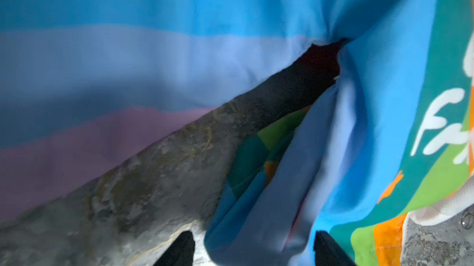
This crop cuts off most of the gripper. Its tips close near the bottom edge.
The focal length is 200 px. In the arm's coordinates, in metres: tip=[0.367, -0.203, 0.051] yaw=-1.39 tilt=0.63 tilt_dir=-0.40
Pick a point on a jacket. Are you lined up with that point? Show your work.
Jacket: pixel (359, 119)
Going straight down, the gripper lands at: (230, 216)
Error right in the image ≈ 0.042 m
Error up in the image ≈ 0.055 m
Image right, in the arm's axes = (cos(yaw), sin(yaw)) = (cos(-1.39), sin(-1.39)) = (0.180, -0.984)
Image up, in the arm's axes = (-sin(yaw), cos(yaw)) = (0.984, 0.180)
Move = error right × image right + error up × image up = 0.042 × (0.180, -0.984) + 0.055 × (0.984, 0.180) = (0.062, -0.031) m
Target = tip + move = (0.367, -0.203) + (0.062, -0.031) = (0.429, -0.234) m
Distance to move = √(0.062² + (-0.031)²) = 0.069 m
Lined up (within 0.02 m)? 0.069 ≥ 0.02, so no
